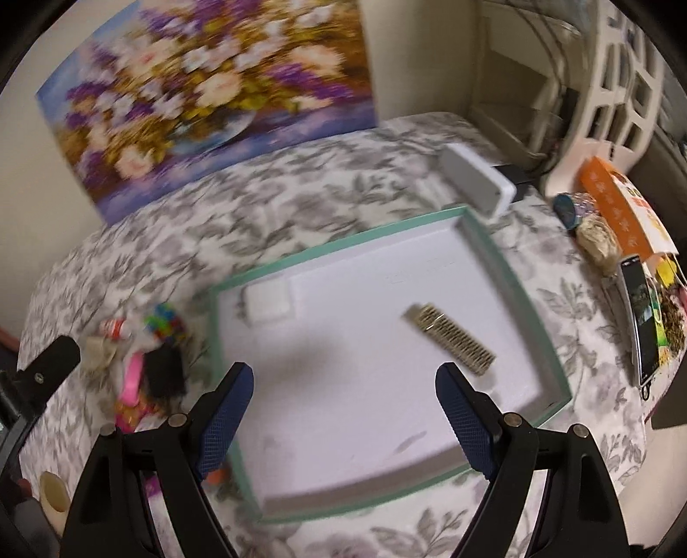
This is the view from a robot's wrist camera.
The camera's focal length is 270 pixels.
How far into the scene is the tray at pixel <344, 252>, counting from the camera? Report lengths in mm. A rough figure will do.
270
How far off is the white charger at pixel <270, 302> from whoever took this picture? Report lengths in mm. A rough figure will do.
234
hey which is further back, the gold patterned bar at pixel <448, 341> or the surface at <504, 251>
surface at <504, 251>
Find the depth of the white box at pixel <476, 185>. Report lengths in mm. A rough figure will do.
285
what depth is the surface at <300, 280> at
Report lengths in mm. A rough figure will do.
271
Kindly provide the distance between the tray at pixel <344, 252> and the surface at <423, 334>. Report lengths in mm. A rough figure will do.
112
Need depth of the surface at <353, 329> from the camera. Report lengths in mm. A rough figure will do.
240
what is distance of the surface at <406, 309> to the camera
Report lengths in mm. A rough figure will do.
244
